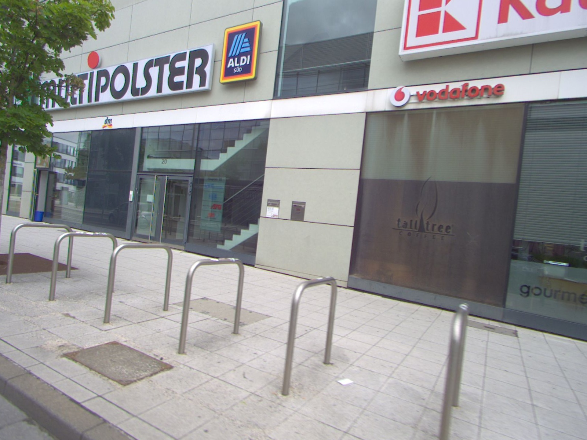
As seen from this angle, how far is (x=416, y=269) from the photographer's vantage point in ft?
24.3

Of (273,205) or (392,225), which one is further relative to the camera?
(273,205)

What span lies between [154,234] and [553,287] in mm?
11594

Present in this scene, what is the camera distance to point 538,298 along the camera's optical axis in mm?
6367

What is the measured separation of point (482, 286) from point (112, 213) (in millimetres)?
11683

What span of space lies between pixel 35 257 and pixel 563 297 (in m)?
10.0

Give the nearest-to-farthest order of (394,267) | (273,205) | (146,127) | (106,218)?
(394,267) → (273,205) → (146,127) → (106,218)

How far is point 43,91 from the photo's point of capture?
6.35m

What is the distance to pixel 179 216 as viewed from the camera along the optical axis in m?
13.9

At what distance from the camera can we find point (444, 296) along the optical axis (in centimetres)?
711

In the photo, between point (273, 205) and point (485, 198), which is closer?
point (485, 198)

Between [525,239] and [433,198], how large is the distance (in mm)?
1726

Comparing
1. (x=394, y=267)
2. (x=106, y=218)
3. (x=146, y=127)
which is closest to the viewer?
(x=394, y=267)

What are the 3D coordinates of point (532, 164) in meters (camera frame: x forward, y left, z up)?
(6.62, -4.28, 0.96)

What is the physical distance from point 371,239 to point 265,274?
2652 millimetres

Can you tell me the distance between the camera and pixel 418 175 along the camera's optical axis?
24.5 feet

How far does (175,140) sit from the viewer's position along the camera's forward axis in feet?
44.1

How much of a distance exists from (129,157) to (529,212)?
456 inches

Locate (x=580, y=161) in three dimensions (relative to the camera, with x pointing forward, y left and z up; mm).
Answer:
(6293, -4878, 956)

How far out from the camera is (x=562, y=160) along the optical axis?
6.35 metres

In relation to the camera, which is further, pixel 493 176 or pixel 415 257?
pixel 415 257

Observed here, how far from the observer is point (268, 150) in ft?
36.3

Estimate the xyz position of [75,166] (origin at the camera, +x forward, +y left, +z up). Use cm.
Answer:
(1912, 1160, 276)
